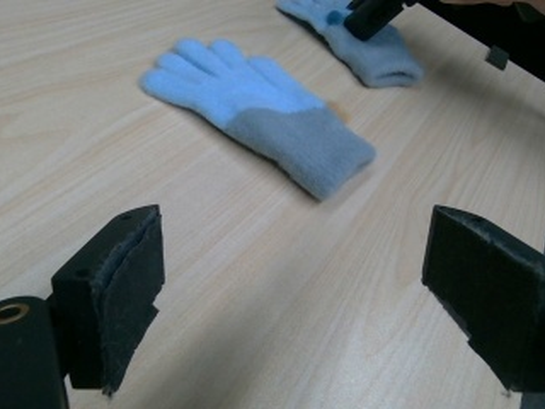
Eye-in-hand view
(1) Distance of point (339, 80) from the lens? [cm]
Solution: approximately 27.3 centimetres
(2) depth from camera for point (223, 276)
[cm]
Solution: approximately 15.5 centimetres
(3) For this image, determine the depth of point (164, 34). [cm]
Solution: approximately 23.9 centimetres
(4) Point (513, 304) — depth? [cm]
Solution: approximately 7.2 centimetres
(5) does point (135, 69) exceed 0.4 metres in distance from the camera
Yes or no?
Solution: no
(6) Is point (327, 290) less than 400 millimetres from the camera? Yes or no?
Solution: yes
